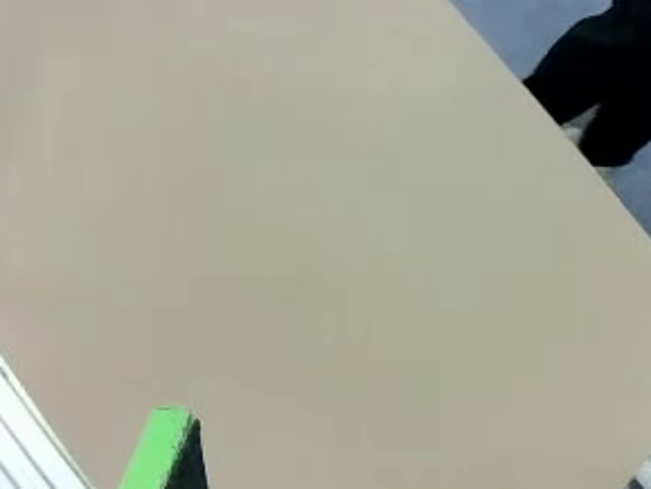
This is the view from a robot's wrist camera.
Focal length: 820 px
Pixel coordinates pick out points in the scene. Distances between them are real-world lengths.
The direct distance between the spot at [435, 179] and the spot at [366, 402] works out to 9.2 inches.
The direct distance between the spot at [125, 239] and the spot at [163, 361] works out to 4.5 inches.
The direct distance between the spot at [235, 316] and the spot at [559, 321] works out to 12.6 inches.
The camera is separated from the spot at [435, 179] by 31.8 inches.
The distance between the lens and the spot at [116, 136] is 29.6 inches.
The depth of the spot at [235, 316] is 28.5 inches.
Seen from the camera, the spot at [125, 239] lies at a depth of 28.5 inches.
